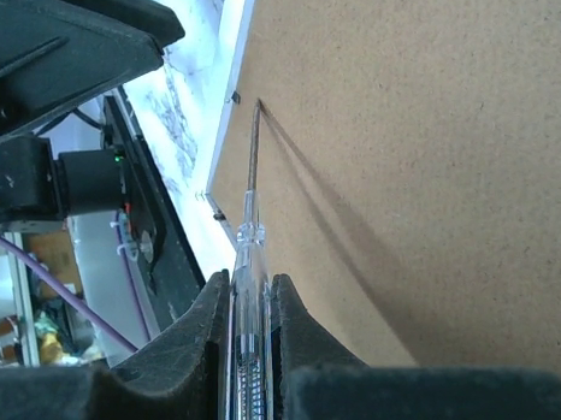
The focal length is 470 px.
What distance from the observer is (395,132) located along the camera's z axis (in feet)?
0.443

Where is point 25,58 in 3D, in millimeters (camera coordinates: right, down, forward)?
(-99, -59, 182)

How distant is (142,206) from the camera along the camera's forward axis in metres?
0.429

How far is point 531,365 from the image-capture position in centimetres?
10.8

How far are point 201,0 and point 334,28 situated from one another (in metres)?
0.157

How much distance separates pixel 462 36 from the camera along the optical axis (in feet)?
0.368

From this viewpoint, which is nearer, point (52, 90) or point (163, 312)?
point (52, 90)

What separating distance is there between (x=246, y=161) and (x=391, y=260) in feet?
0.306

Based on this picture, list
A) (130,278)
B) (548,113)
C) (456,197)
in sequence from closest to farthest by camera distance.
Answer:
1. (548,113)
2. (456,197)
3. (130,278)

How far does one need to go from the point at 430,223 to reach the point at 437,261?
1.1 cm

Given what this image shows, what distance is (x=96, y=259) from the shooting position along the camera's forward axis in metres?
0.747

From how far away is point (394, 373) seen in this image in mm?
33

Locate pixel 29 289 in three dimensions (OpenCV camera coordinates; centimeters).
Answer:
(-124.8, 39.5, 230.9)

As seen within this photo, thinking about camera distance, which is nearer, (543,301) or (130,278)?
(543,301)

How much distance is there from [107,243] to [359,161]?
1.834 ft

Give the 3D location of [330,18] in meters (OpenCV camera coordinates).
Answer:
(0.016, -0.061, 0.152)

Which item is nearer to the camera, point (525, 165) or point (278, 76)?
point (525, 165)

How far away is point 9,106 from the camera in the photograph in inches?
7.74

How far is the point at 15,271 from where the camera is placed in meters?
2.338

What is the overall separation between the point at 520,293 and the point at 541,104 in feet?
0.139

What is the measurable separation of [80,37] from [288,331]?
0.147m

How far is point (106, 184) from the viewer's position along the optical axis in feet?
1.466

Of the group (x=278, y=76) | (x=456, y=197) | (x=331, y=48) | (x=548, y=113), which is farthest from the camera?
(x=278, y=76)
